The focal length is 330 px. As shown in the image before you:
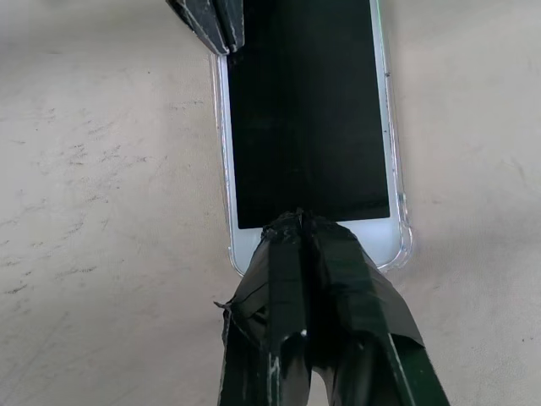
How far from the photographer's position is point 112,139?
0.382ft

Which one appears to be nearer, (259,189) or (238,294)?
(238,294)

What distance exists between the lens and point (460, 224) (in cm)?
11.3

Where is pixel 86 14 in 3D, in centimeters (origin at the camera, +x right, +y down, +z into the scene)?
(-6.4, -6.7, 11.8)

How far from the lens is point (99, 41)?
11.8 cm

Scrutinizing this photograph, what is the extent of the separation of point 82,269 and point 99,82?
6.6 centimetres

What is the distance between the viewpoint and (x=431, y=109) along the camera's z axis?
11.5 centimetres

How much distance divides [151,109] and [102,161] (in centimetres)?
2.5

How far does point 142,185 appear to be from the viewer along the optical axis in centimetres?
11.5

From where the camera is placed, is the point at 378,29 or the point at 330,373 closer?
the point at 330,373

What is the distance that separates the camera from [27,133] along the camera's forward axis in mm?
117

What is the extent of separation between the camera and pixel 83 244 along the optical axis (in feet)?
0.373

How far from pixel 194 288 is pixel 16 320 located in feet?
0.202

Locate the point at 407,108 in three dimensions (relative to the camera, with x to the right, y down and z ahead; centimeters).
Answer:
(4.9, -3.2, 11.4)

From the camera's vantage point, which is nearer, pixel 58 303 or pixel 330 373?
pixel 330 373

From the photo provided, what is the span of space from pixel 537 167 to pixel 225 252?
11.1 centimetres

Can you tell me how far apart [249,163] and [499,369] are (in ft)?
0.352

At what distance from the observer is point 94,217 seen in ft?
0.376

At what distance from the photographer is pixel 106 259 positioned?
11.3 cm

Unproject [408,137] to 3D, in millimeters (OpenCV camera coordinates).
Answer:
(49, -22, 114)

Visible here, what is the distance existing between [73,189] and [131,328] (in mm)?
52
